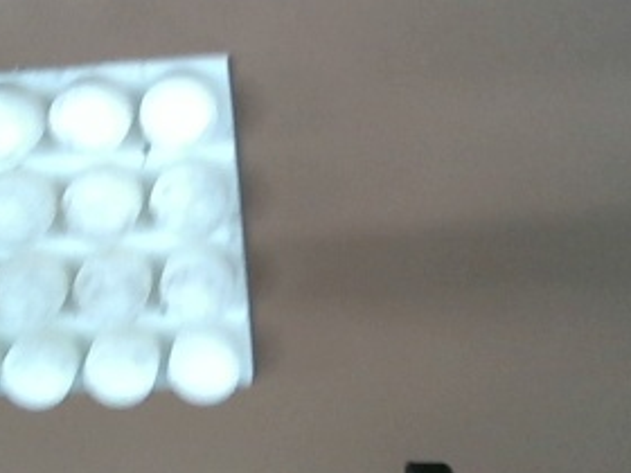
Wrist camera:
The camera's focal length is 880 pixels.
Query: As seen in the photo, which lies farther from the camera: point 363,386 or point 14,237? Reply in plain English.
Result: Comparing point 363,386 with point 14,237, the object at greater depth is point 363,386.
Query: Find the depth of point 278,449. Reply in plain English.
Result: The distance from the camera to point 278,449 is 36.0 centimeters.
Query: Let me know the depth of point 429,39. Reply in plain English.
Result: The depth of point 429,39 is 30.3 centimeters.
Query: At what distance from the camera does point 386,257 appear? Reply in plain English.
Result: The camera sees point 386,257 at a depth of 33.2 centimeters.
